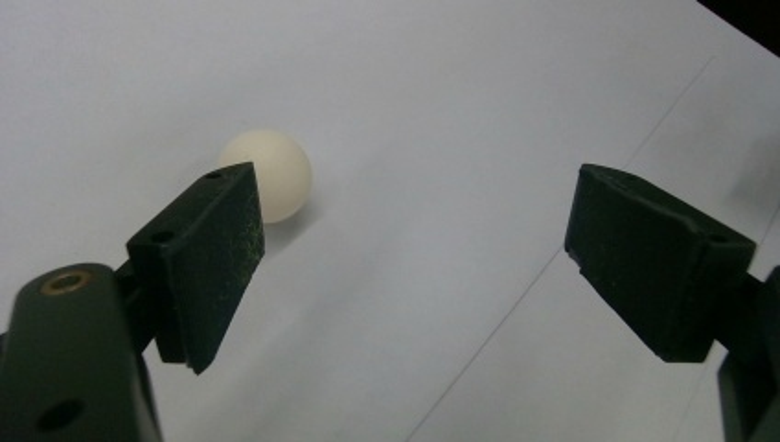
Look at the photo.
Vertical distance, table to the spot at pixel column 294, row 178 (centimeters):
3.0
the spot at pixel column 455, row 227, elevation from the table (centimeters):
0.0
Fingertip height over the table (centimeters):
8.4
